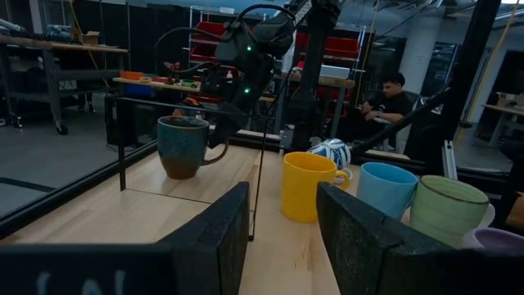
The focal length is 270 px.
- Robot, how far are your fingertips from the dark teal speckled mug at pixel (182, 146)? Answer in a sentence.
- The dark teal speckled mug at pixel (182, 146) lies roughly 41.6 centimetres from the fingertips.
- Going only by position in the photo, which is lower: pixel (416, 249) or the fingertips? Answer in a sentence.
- Pixel (416, 249) is lower in the photo.
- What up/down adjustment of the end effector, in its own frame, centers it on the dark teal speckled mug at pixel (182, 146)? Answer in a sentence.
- The TCP, moving up or down in the tool frame to center on the dark teal speckled mug at pixel (182, 146), needs to go 10.6 centimetres down.
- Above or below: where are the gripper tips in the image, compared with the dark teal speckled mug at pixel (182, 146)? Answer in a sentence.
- In the image, the gripper tips are below the dark teal speckled mug at pixel (182, 146).
